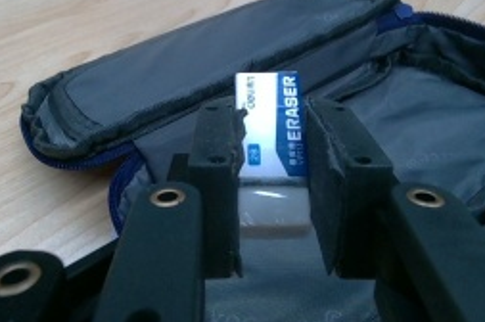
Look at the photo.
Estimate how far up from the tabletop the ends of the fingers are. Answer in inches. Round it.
3 in
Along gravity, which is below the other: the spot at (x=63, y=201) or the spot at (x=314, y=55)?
the spot at (x=63, y=201)
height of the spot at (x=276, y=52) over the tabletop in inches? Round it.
2 in
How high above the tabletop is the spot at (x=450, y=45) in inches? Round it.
1 in
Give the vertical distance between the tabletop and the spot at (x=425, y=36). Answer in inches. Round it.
1 in
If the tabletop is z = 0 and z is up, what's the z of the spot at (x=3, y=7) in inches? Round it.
0 in
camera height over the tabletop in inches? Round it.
7 in
